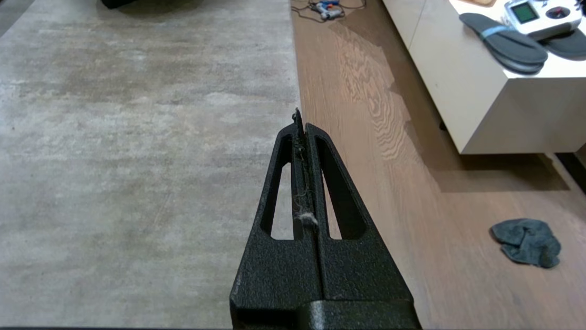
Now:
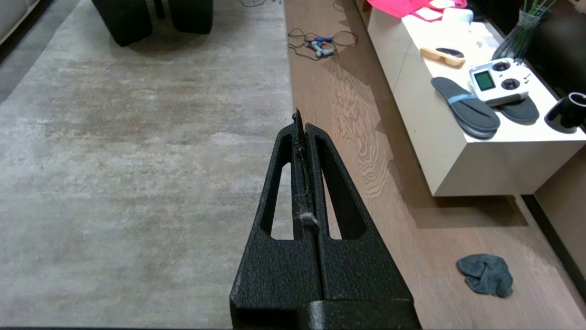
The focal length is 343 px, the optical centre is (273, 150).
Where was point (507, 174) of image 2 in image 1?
[549, 125]
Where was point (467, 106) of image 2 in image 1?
[506, 38]
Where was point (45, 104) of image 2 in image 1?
[22, 64]
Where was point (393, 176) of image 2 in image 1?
[411, 137]
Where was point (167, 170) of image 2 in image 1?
[155, 131]
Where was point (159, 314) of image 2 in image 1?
[139, 287]
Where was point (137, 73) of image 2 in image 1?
[125, 34]
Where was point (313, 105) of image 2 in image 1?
[319, 66]
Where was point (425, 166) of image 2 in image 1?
[449, 122]
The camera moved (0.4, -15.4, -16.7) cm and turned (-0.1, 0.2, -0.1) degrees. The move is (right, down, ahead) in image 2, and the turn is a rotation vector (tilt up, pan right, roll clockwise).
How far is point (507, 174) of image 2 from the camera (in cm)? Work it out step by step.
In image 1: (549, 125)
Lens distortion: small
Corrected for the turn = (549, 125) rotated by (0.1, -0.2, 0.1) degrees = (547, 125)
Parallax in y = 125 - 174 = -49 px
Pixels from centre = 125 - 150 = -25 px
Depth = (focal length × move down - pixels from centre × move ahead) / parallax = (343 × (-15.4) - (-25) × (-16.7)) / (-49) = (-5282.2 - 417.5) / (-49) = -5699.7 / (-49) = 116.3 cm
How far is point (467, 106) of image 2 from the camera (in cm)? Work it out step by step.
In image 1: (506, 38)
Lens distortion: small
Corrected for the turn = (506, 38) rotated by (0.1, -0.2, 0.1) degrees = (505, 38)
Parallax in y = 38 - 106 = -68 px
Pixels from centre = 38 - 150 = -112 px
Depth = (focal length × move down - pixels from centre × move ahead) / parallax = (343 × (-15.4) - (-112) × (-16.7)) / (-68) = (-5282.2 - 1870.4) / (-68) = -7152.6 / (-68) = 105.2 cm
